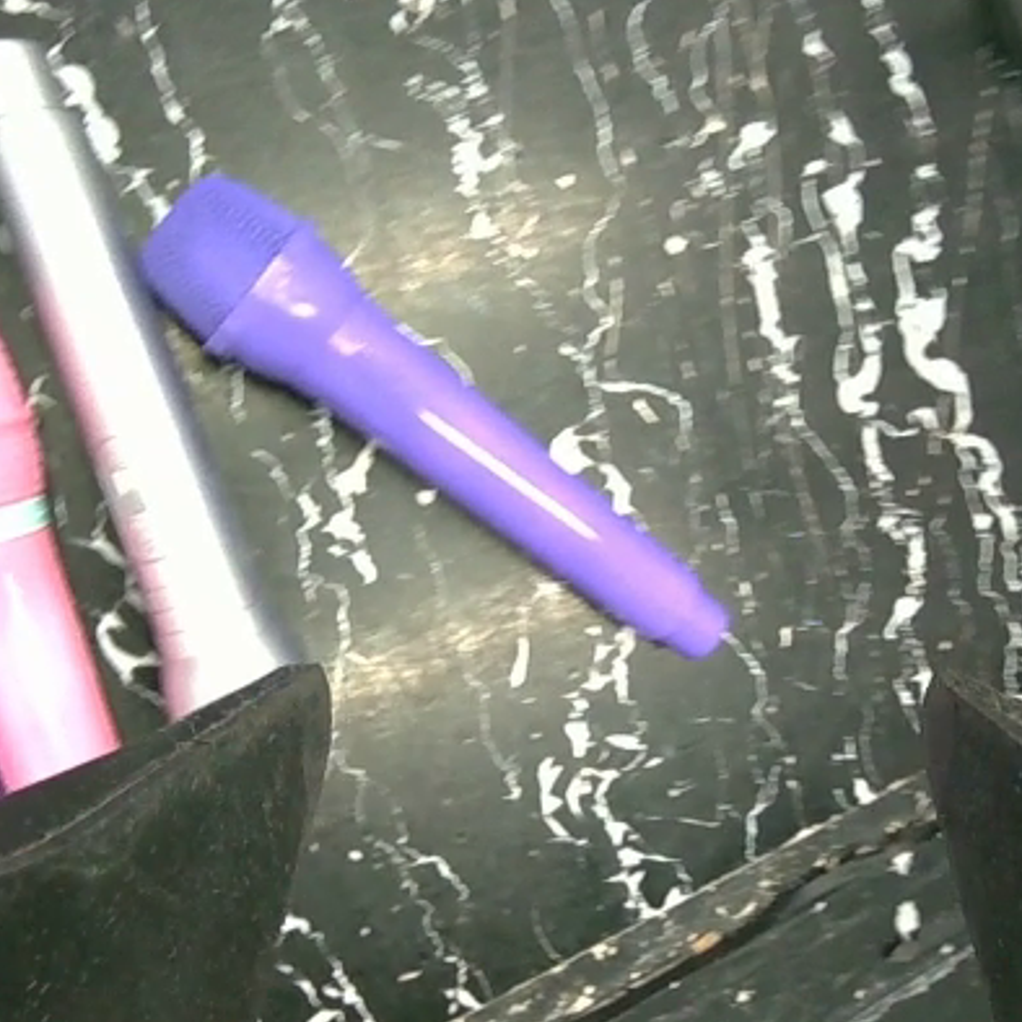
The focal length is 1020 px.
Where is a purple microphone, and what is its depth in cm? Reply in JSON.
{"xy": [245, 271], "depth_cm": 28.9}
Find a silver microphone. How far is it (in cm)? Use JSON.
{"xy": [221, 639], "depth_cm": 30.7}
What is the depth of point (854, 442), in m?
0.435
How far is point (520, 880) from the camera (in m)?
0.398
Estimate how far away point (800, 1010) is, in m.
0.464
